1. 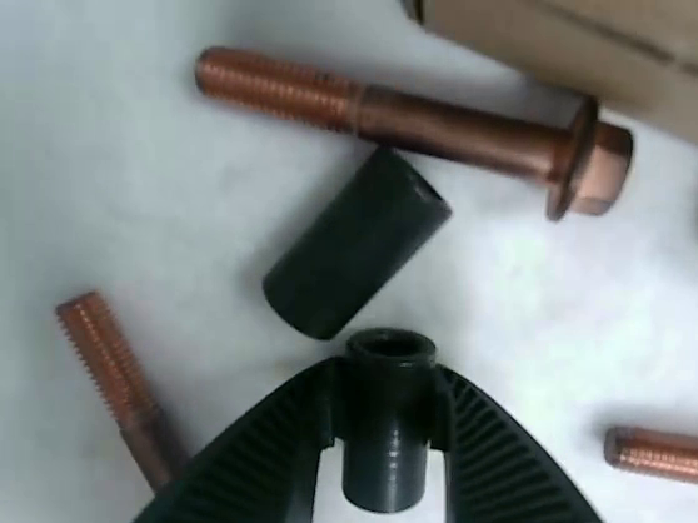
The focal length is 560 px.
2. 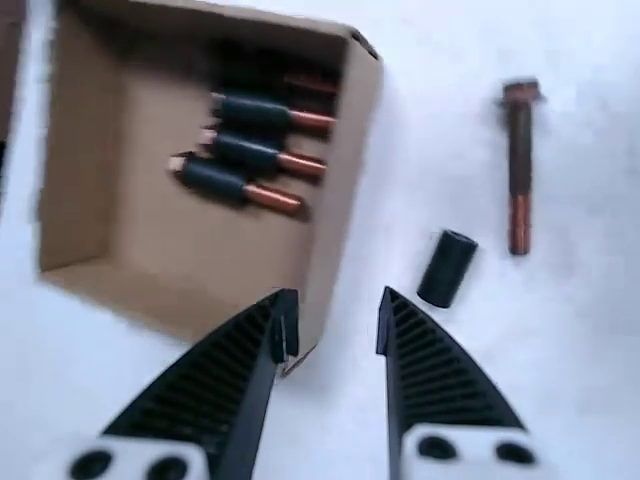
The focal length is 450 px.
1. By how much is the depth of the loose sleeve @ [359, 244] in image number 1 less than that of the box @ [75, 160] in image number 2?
15.0 cm
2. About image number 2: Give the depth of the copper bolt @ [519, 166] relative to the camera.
19.9 cm
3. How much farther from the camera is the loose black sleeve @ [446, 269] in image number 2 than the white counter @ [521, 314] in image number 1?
10.0 cm
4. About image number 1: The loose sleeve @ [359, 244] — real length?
3.6 cm
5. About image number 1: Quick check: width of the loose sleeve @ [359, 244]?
1.7 cm
